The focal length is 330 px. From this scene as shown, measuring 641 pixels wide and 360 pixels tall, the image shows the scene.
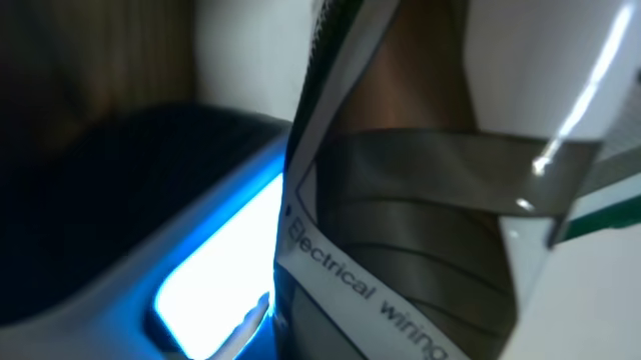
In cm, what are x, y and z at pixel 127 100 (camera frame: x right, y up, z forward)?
(-8.7, 3.6, 14.8)

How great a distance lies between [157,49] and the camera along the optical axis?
158mm

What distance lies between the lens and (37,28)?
0.105 metres

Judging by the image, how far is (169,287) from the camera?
0.093 m

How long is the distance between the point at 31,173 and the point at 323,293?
0.111 m

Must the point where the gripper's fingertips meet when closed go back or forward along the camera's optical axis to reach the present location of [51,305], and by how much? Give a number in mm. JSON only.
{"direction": "back", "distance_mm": 22}

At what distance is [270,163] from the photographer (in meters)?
0.113

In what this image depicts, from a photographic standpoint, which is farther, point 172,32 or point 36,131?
point 172,32

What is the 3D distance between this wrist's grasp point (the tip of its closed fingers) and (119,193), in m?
0.071

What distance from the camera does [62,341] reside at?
7.0cm

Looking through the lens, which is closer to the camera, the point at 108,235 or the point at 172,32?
the point at 108,235

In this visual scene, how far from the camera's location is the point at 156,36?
15.6cm

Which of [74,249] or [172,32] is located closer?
[74,249]

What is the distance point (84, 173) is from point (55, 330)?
0.204 feet

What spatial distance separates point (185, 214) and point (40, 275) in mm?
37

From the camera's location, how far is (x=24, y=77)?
4.12 inches

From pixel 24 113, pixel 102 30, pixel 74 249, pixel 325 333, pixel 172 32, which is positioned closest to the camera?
pixel 325 333

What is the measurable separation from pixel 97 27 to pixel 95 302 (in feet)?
0.353

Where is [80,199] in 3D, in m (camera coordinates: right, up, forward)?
(-0.076, -0.007, 0.104)

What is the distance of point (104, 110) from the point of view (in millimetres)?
137

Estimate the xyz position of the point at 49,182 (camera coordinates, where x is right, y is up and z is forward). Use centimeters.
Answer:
(-9.3, -0.1, 11.2)

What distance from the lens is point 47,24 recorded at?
0.353 ft

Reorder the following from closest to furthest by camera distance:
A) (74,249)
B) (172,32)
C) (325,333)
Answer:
(325,333) < (74,249) < (172,32)

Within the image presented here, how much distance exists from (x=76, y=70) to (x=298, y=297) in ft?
0.394

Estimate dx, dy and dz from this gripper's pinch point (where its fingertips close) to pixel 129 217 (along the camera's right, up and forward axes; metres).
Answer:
(-0.055, 0.023, 0.000)

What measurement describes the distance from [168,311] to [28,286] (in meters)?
0.034
